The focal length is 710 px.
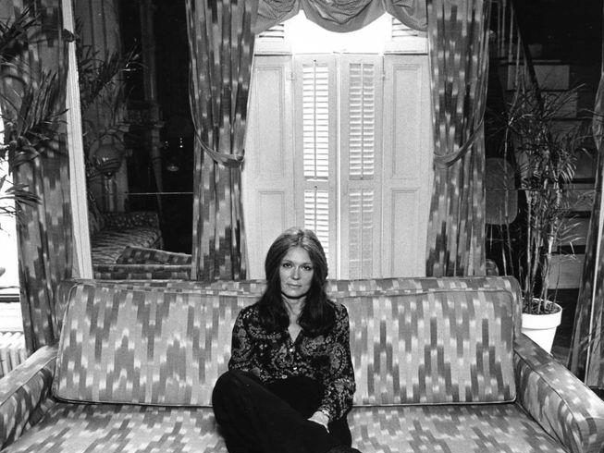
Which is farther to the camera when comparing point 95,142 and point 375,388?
point 95,142

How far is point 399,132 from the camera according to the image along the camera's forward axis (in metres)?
3.42

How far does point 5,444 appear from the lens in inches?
92.8

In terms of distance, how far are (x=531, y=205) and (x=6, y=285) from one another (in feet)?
8.01

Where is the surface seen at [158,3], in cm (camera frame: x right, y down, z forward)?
(-64, -100, 324)

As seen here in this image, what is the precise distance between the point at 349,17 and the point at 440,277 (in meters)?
1.28

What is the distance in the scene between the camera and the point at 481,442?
7.88 feet

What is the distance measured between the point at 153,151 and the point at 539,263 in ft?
6.18

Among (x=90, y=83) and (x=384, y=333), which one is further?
(x=90, y=83)

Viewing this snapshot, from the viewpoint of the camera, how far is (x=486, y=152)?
334cm

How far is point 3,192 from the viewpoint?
3.03 meters

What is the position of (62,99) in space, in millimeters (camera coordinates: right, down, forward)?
(-1024, -542, 3085)

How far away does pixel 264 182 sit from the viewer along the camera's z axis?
338 cm

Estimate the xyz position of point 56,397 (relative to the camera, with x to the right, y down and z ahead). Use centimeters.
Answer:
(-93, 65, 268)

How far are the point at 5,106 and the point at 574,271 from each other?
2.66 metres

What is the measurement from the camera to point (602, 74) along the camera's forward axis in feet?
10.4

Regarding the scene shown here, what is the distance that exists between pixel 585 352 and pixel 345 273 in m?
1.20

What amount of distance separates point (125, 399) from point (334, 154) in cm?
143

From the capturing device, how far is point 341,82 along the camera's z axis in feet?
11.0

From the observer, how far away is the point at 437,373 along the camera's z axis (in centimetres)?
269
